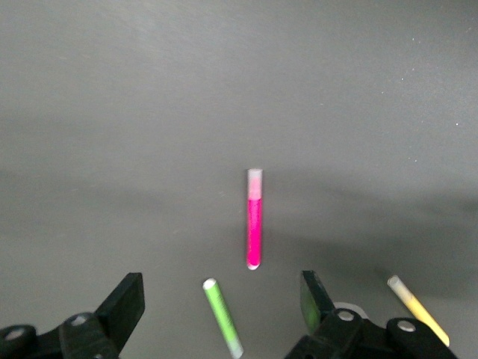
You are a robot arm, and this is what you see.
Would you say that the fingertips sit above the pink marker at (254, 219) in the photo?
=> Nope
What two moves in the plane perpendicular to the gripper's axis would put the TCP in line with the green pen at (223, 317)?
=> Left 15 millimeters, then down 145 millimeters
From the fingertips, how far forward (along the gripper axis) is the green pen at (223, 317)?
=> 224 millimeters
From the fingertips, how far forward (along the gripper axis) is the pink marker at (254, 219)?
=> 196 millimeters
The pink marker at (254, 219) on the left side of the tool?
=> Nope
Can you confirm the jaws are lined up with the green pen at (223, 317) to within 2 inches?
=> Nope
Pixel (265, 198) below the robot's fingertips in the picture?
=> Nope
